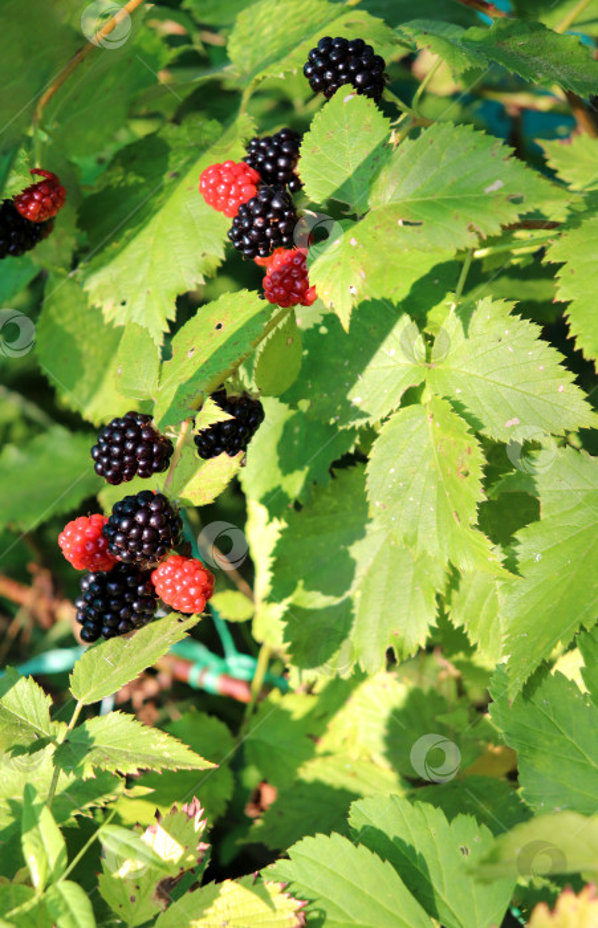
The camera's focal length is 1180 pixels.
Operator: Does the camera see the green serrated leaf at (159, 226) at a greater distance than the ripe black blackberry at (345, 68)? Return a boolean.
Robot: True
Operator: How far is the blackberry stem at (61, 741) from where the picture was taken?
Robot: It's about 30 cm away.
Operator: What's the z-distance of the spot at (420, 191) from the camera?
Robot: 29 cm, roughly.
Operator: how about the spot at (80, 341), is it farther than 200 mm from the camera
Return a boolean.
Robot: True
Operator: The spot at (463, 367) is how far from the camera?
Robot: About 31 cm.
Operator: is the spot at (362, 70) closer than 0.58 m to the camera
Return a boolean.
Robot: True
